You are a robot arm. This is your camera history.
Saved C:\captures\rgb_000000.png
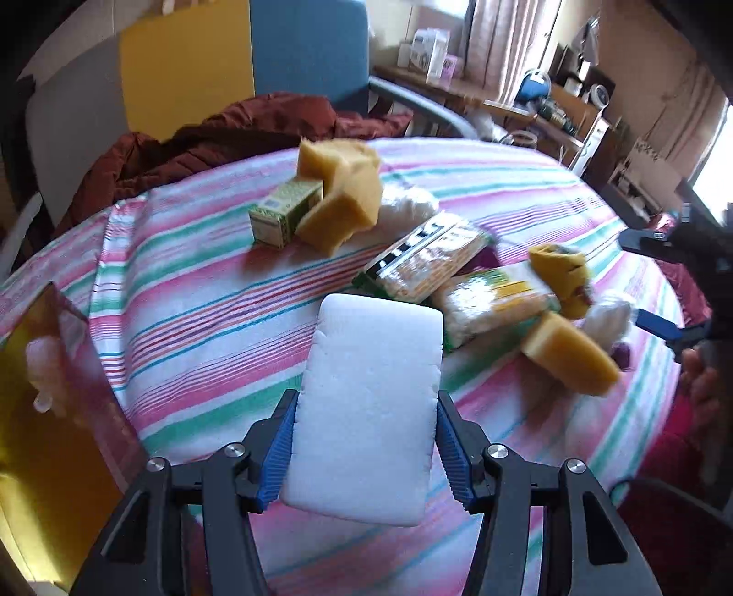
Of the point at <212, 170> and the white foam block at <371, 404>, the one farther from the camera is the point at <212, 170>.
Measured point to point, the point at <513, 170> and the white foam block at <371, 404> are 48.4 cm apart.
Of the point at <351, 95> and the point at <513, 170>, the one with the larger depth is the point at <351, 95>.
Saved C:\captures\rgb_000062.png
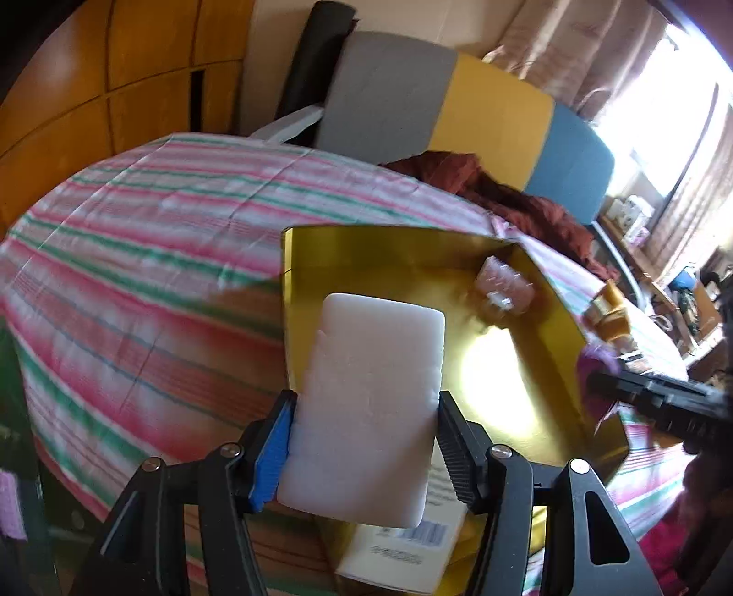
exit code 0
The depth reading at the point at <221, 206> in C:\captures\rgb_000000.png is 24.4 cm.
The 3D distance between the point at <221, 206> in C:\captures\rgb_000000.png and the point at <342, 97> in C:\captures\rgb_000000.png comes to 74.1 cm.
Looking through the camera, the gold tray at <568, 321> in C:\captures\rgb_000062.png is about 24.3 cm away.
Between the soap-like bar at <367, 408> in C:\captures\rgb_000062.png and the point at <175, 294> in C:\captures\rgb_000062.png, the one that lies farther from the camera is the point at <175, 294> in C:\captures\rgb_000062.png.
